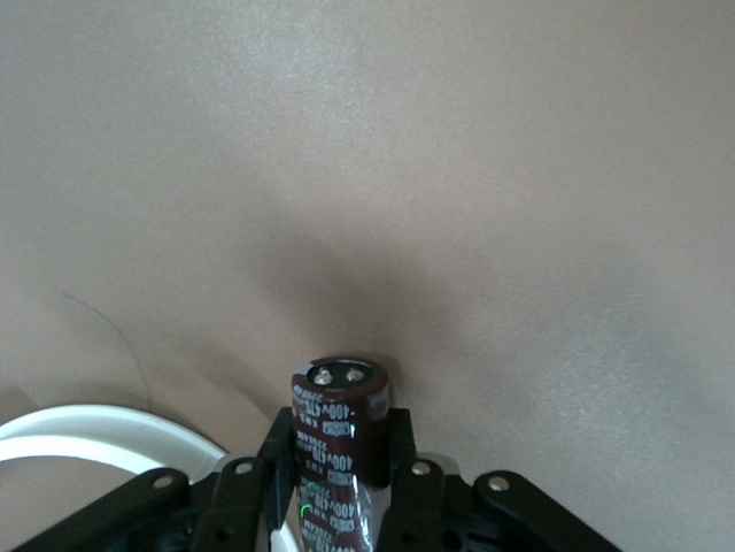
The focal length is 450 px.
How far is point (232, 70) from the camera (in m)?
0.147
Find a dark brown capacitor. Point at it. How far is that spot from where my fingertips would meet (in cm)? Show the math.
Where the fingertips would meet: at (343, 449), depth ≈ 16.4 cm
Dark brown capacitor: at (340, 401), depth ≈ 12.2 cm
Forward = object depth - fingertip depth = 12.2 - 16.4 = -4.2 cm
Right of the fingertips ≈ 0.2 cm
Down from the fingertips ≈ -2.9 cm
Straight-line distance = √(forward² + right² + down²) = √((-4.2)² + 0.2² + (-2.9)²) = 5.1 cm
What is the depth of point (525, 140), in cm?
14.5
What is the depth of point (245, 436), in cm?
17.3
